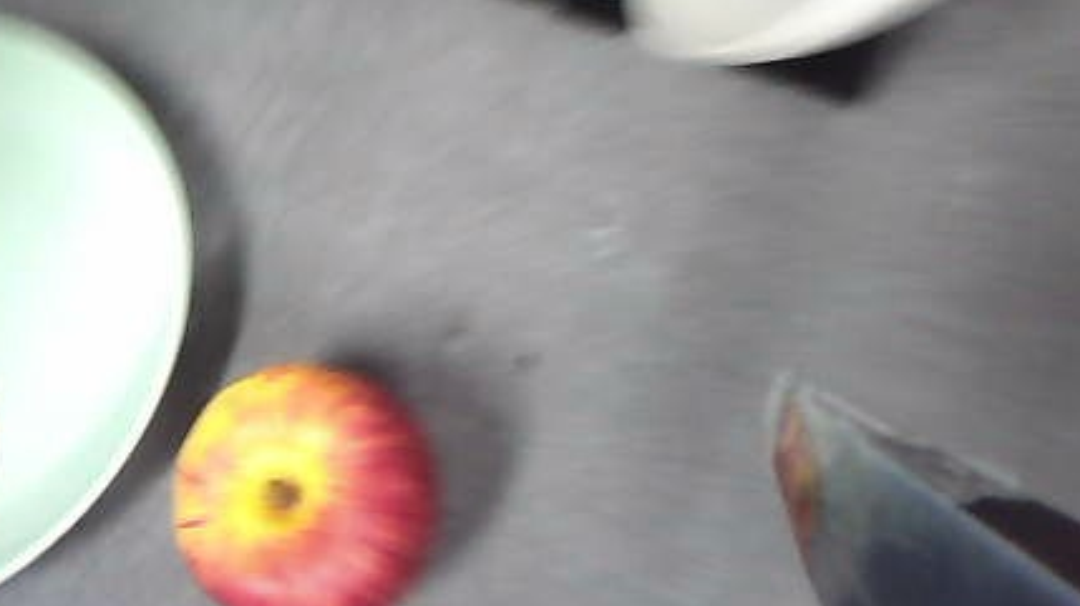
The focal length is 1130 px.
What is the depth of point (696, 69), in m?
0.376
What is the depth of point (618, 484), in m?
0.334
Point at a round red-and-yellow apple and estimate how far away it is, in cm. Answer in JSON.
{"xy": [308, 504], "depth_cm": 28.4}
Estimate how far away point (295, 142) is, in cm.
38.6
